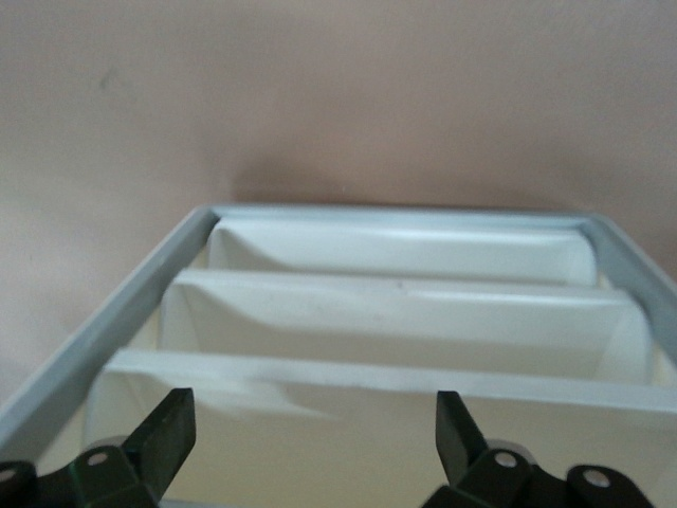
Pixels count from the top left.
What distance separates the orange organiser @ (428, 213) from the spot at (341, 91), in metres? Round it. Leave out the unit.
not in the image

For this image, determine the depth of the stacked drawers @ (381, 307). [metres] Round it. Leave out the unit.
0.23

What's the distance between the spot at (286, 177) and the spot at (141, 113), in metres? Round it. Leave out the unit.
0.11

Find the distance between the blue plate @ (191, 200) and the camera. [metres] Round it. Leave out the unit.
not found

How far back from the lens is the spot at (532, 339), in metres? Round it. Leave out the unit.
0.22

